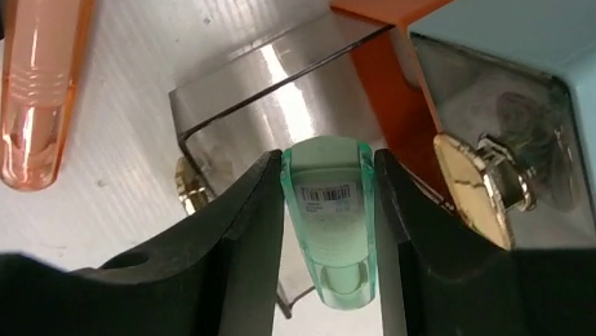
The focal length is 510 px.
<question>If I'm looking through this camera, how far away is the pale green highlighter at pixel 329,214?
A: 147 mm
B: 216 mm
C: 320 mm</question>
<answer>A</answer>
